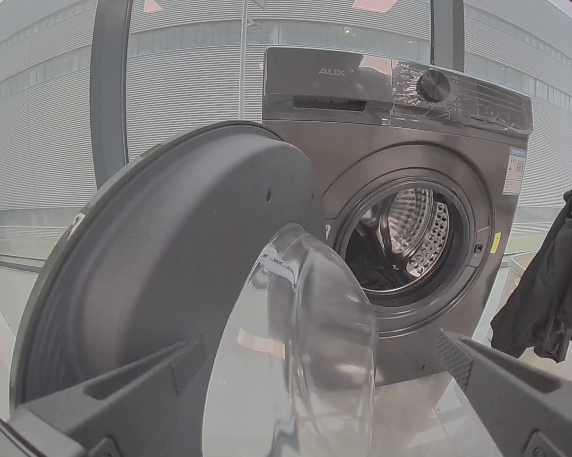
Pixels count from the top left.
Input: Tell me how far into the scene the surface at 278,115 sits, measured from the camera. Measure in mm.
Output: 371 millimetres
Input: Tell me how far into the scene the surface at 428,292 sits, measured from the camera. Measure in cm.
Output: 52.3 centimetres
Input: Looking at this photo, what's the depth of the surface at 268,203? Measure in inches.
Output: 6.7 inches
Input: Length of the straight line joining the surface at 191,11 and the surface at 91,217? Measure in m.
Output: 1.231 metres
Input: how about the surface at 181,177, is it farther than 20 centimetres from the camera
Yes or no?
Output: No
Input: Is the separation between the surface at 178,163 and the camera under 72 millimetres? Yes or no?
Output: No
